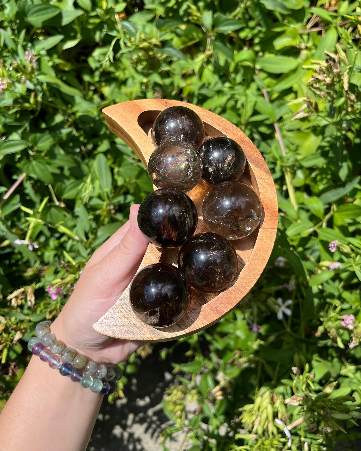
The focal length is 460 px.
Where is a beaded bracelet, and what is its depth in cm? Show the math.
Location: (78, 360)
Opposite edges: (33, 337), (115, 388)
Span in the image = √((115 - 33)² + (388 - 337)²) = 97 px
Physical span ≈ 7.4 cm
Distance = focal length · physical span / span in the image = 460 · 7.4 / 97 = 35.1 cm
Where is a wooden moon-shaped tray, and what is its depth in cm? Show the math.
Location: (246, 248)
Opposite edges: (192, 333), (194, 106)
Span in the image = √((194 - 192)² + (333 - 106)²) = 227 px
Physical span ≈ 15.2 cm
Distance = focal length · physical span / span in the image = 460 · 15.2 / 227 = 30.8 cm
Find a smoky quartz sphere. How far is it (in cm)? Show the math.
Location: (160, 295)
Opposite edges: (156, 326), (163, 263)
Span in the image = √((163 - 156)² + (326 - 263)²) = 63 px
Physical span ≈ 3.9 cm
Distance = focal length · physical span / span in the image = 460 · 3.9 / 63 = 28.5 cm
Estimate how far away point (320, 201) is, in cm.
36.7
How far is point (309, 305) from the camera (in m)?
0.370
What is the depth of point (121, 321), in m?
0.283
